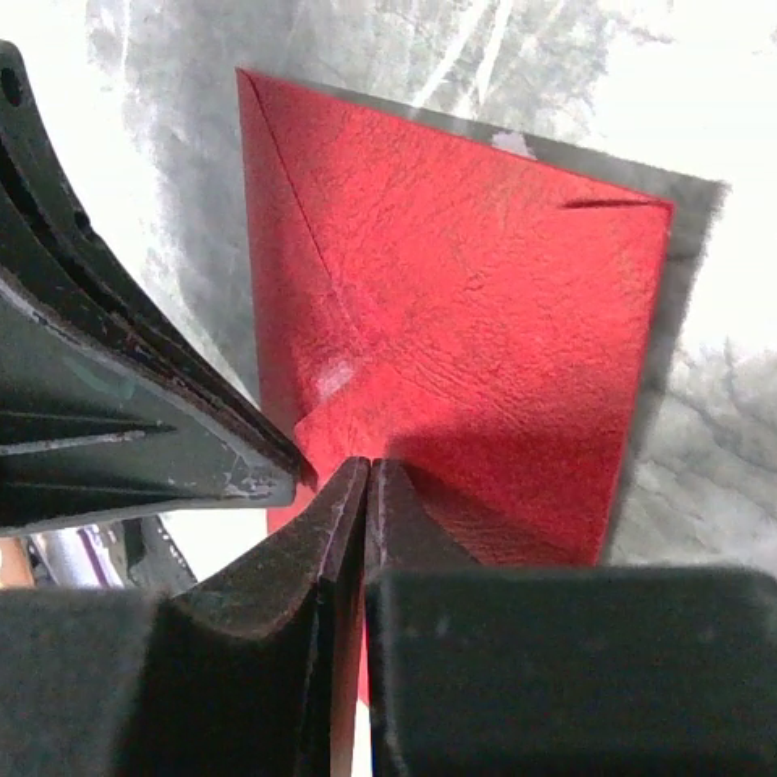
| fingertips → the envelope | 0.05m |
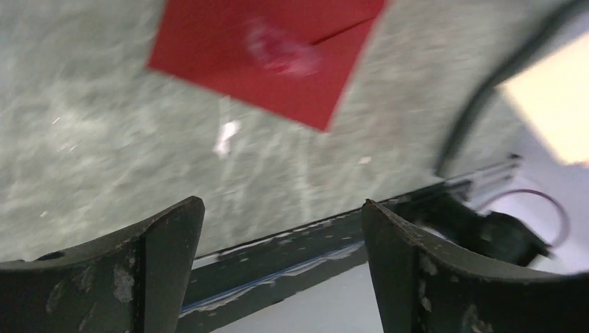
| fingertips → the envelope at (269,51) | 0.13m |
